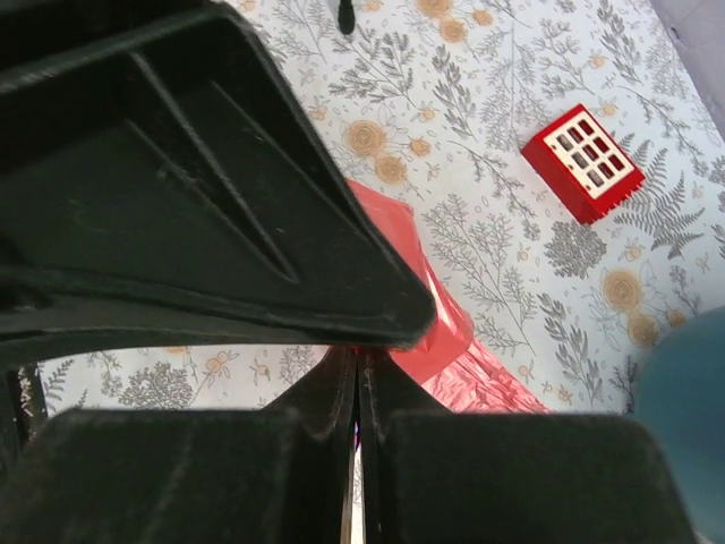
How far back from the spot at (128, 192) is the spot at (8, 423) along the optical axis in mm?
287 mm

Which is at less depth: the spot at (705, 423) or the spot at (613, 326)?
the spot at (705, 423)

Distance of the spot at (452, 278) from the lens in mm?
415 mm

